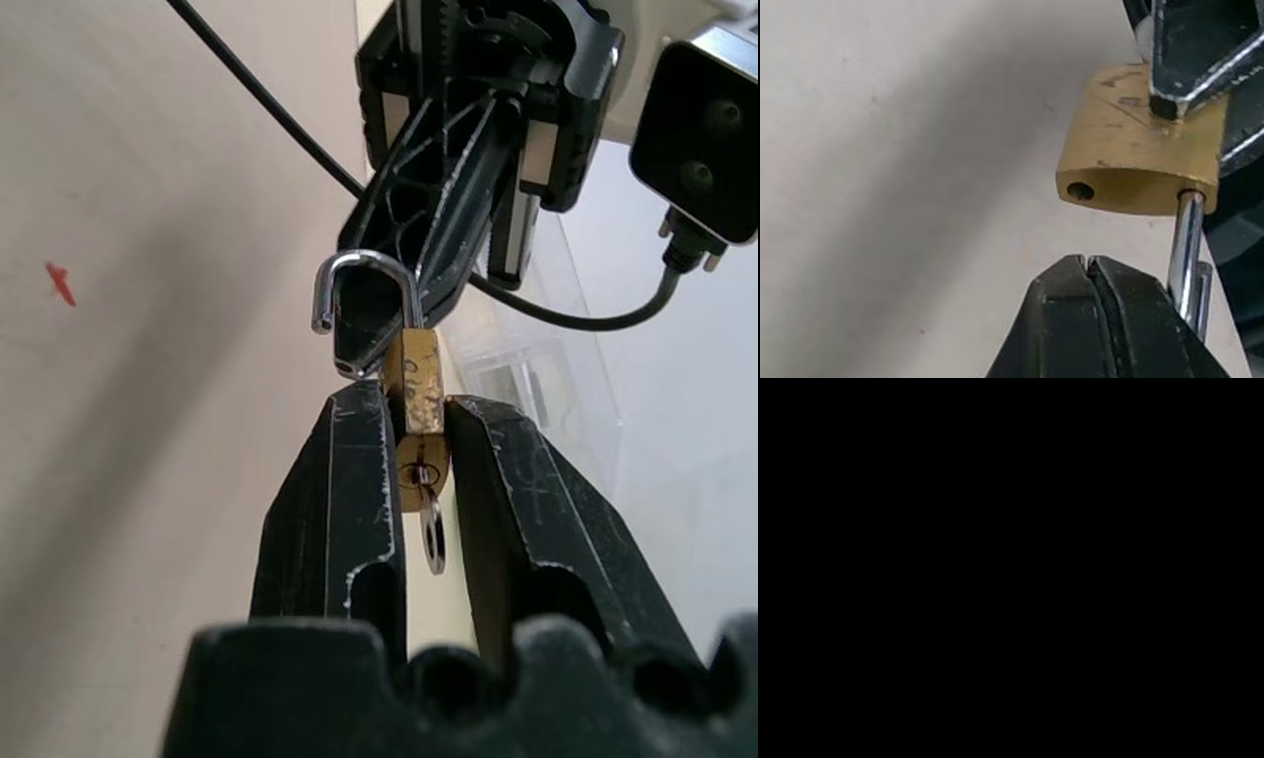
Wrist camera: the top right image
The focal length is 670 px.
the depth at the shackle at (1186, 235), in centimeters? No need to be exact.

Around 9 cm.

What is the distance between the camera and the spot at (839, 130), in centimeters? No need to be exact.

Around 25 cm.

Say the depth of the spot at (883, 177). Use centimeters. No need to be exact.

Around 24 cm.

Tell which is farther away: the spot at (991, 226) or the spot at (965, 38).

The spot at (965, 38).

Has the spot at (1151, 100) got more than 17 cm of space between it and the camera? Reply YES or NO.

NO.

